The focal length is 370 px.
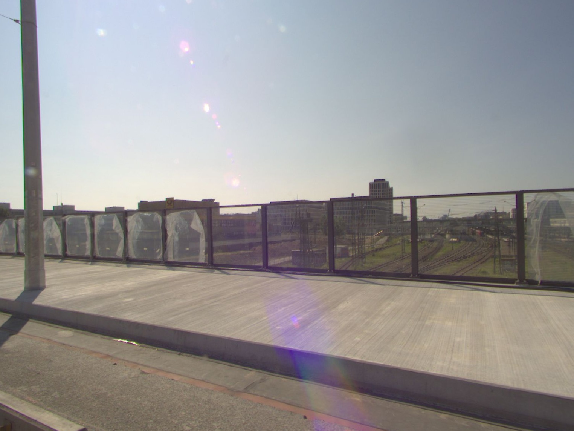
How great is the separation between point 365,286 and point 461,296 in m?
1.83

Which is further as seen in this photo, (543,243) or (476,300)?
(543,243)

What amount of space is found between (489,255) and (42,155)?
1013cm

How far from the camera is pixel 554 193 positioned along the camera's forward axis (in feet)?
25.0

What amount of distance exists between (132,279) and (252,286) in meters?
3.39

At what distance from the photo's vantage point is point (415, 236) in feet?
28.2

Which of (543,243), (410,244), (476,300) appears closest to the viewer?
(476,300)

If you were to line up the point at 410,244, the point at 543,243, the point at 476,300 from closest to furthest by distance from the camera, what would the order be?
the point at 476,300 < the point at 543,243 < the point at 410,244

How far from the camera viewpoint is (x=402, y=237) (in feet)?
29.0

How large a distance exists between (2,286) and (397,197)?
9.65 meters

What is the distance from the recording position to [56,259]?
14.0 metres

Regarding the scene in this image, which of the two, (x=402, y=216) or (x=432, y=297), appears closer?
(x=432, y=297)

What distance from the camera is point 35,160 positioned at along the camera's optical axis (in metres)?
8.12

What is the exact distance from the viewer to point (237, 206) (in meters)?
11.0

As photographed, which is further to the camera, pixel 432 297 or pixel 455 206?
pixel 455 206

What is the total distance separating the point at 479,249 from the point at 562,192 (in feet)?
5.68

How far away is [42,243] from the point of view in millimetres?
8144

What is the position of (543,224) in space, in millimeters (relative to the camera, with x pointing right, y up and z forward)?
(5019, -173, 7671)

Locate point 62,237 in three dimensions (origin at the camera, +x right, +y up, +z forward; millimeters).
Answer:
(-9748, -926, 15353)

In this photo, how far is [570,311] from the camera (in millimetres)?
5687

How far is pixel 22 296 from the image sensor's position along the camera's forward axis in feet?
23.6

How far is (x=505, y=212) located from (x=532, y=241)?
0.72 meters

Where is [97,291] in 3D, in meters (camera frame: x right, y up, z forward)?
(-4.12, -1.58, 7.71)
